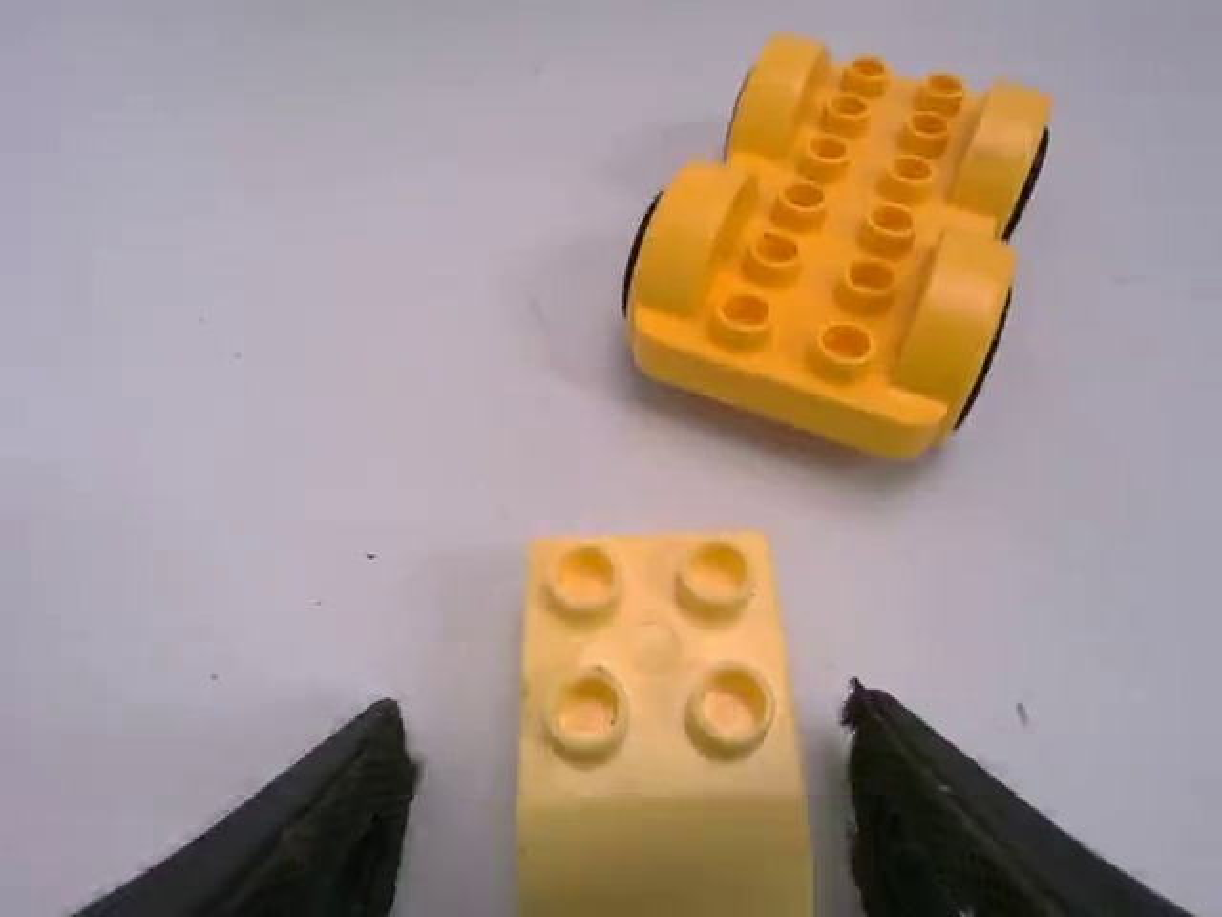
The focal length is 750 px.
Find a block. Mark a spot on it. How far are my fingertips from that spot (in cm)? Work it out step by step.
Where the fingertips would meet: at (631, 736), depth ≈ 9.5 cm
Block: at (659, 749), depth ≈ 8.4 cm
Forward = object depth − fingertip depth = 8.4 − 9.5 = -1.1 cm
Right of the fingertips ≈ 0.3 cm
Down from the fingertips ≈ -0.2 cm
Distance = √(forward² + right² + down²) = √((-1.1)² + 0.3² + (-0.2)²) = 1.2 cm
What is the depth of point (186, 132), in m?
0.185
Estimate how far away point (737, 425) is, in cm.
13.4
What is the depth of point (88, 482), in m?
0.127
